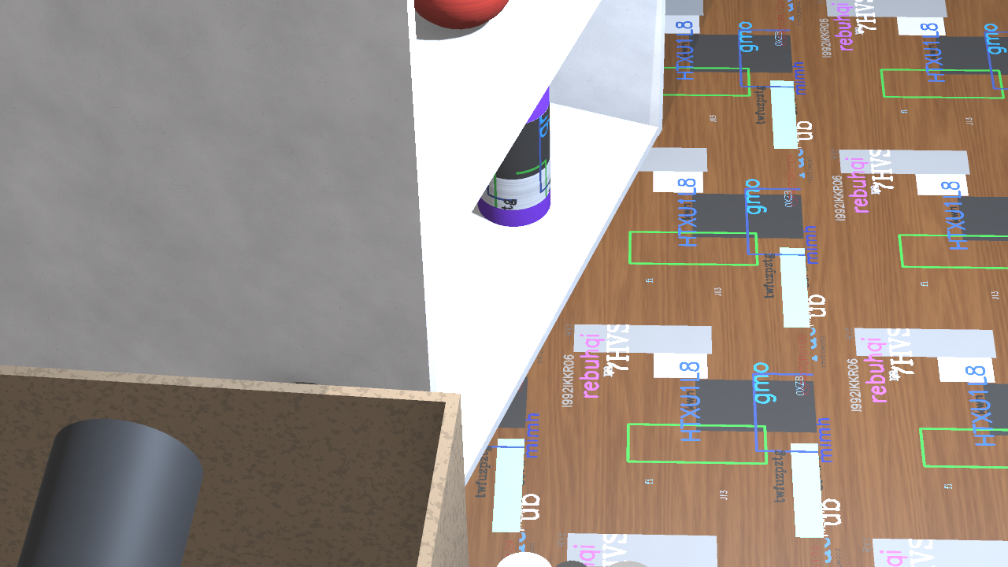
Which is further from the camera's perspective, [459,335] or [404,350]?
[459,335]

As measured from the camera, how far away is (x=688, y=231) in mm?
1689

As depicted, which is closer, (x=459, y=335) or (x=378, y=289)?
(x=378, y=289)

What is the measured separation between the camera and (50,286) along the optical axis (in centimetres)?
147.8

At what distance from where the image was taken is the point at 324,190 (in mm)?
1337

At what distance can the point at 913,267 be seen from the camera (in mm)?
1657

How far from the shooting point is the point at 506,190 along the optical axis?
1663mm

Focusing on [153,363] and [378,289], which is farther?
[153,363]

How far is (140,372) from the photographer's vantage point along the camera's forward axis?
1499 millimetres

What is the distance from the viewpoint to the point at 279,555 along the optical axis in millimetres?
1359

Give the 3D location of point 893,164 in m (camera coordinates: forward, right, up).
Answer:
(1.735, 0.269, 0.083)

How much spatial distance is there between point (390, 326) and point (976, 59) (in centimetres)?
62.1

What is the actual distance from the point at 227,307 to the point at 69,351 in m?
0.136

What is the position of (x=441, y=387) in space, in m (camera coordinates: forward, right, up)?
(1.573, -0.039, -0.065)

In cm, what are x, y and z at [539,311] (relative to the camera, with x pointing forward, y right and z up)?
(162.2, 2.3, -1.8)

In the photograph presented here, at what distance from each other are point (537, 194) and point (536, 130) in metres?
0.055

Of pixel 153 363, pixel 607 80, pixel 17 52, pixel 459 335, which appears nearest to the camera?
pixel 17 52

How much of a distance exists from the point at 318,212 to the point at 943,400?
1.465 feet

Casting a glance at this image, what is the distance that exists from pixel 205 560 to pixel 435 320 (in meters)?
0.305

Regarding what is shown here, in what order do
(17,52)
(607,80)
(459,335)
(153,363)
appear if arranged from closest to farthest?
(17,52), (153,363), (459,335), (607,80)

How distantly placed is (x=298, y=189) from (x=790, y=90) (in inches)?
22.03

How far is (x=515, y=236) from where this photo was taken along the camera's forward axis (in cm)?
167.6

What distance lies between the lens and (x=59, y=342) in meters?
1.510
